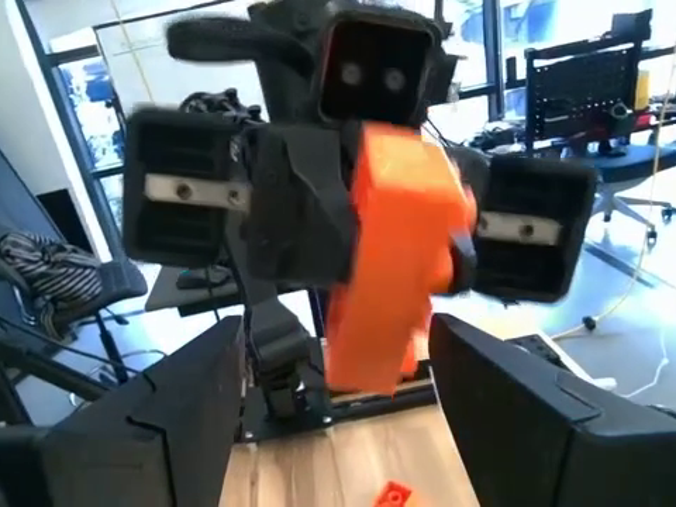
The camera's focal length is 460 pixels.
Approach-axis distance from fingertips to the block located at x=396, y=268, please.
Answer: 0.6 centimetres.
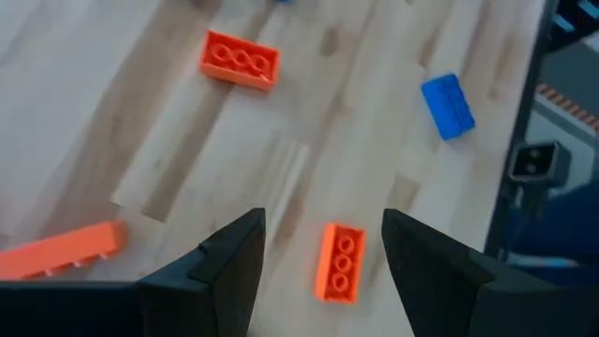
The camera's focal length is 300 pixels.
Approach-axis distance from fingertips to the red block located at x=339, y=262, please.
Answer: 13.2 centimetres.
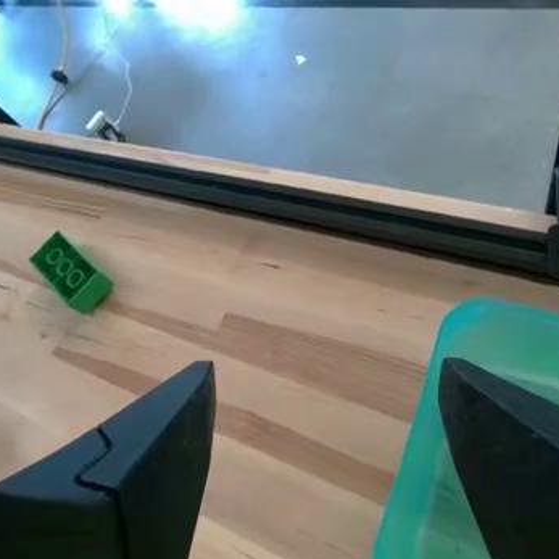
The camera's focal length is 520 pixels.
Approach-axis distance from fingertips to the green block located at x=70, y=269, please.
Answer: 26.4 centimetres.
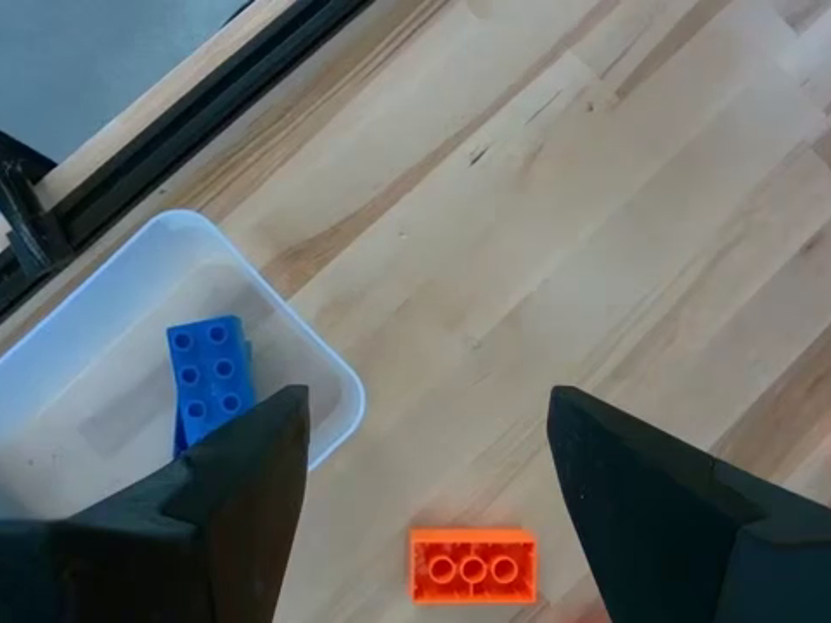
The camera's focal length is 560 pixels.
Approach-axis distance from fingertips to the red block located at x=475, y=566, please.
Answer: 13.1 centimetres.
